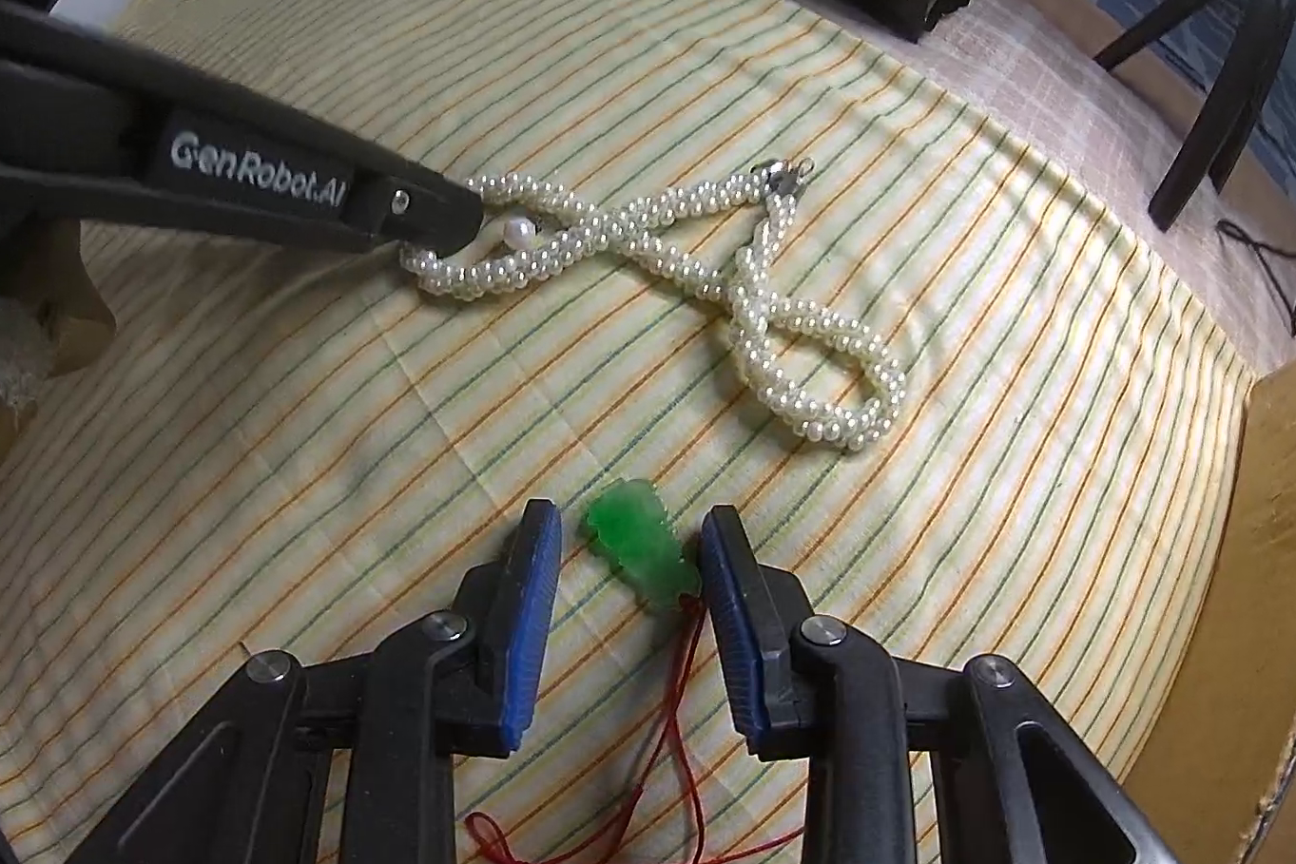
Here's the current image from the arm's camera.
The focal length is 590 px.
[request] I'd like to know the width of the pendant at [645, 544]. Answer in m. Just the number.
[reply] 0.016
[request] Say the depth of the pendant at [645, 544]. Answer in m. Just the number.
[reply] 0.121
